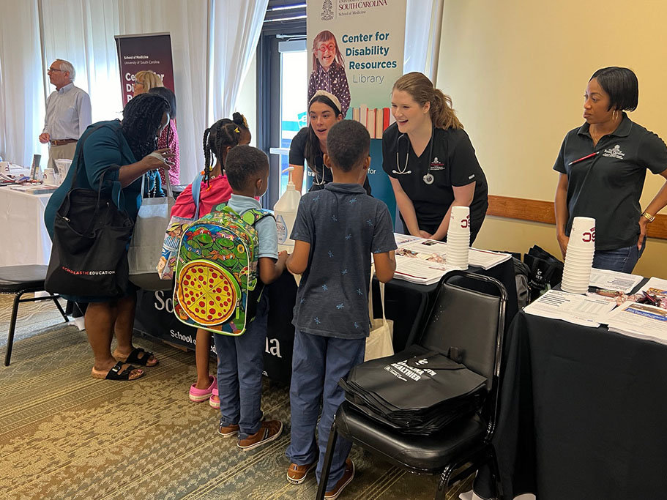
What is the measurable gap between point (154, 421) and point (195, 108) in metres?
3.56

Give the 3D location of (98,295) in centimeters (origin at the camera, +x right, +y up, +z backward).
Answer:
(-107, -21, -241)

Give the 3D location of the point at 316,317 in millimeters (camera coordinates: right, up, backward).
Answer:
(-52, -210, -1649)

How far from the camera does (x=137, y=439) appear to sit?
2086 mm

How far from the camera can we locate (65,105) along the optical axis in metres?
4.89

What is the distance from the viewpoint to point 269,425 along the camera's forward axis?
6.99 feet

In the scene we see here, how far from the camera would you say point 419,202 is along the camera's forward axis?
8.11 feet

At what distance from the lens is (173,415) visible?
2.26 m

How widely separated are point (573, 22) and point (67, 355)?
3.39 m

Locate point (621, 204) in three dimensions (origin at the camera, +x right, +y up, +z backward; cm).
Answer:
(120, 19, -221)

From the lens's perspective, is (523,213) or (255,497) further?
(523,213)

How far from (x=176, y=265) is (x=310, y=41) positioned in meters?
2.57

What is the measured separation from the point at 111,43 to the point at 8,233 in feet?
9.78

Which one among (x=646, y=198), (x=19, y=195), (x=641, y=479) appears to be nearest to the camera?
(x=641, y=479)

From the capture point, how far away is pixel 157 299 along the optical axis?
279 cm

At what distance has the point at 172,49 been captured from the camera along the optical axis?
518 centimetres

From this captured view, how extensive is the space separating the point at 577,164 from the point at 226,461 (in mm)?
1885

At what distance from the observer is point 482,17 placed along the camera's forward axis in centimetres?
341

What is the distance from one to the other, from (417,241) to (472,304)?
0.74 m

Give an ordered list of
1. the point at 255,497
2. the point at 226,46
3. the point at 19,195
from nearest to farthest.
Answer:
the point at 255,497
the point at 19,195
the point at 226,46

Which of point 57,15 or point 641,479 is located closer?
point 641,479

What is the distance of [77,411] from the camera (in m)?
2.29
